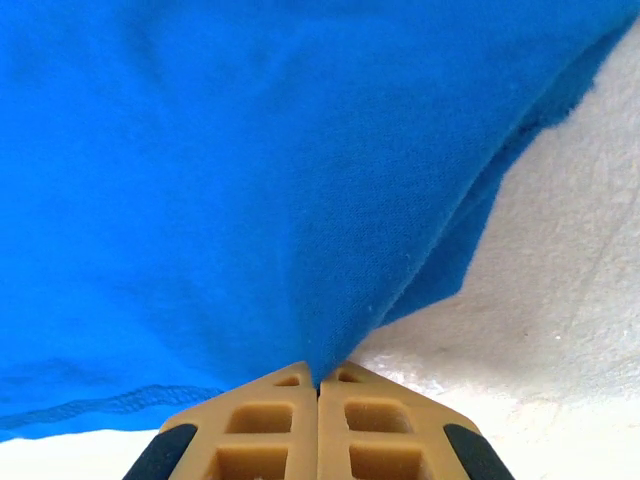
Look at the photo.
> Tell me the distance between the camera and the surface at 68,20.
around 106 millimetres
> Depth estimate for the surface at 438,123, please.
around 89 millimetres
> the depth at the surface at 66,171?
around 121 millimetres
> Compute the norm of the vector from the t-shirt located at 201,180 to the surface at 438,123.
around 64 millimetres
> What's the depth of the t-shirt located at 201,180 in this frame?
around 110 millimetres
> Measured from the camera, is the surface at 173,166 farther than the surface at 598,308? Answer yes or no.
yes
